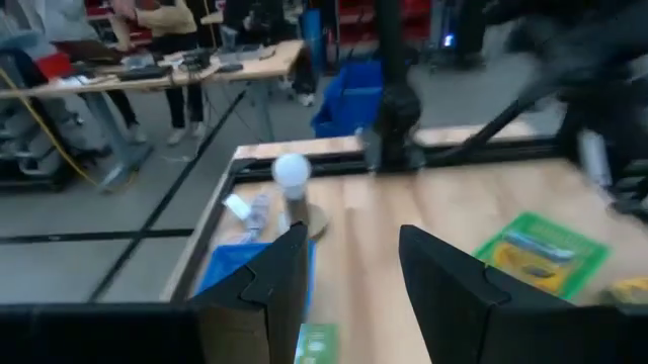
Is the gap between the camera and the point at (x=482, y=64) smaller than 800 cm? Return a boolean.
True

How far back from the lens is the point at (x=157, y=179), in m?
2.418 m

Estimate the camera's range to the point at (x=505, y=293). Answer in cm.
6.2 cm

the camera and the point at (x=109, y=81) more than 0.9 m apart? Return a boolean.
True

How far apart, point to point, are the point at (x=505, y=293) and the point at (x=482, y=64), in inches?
168.6 in

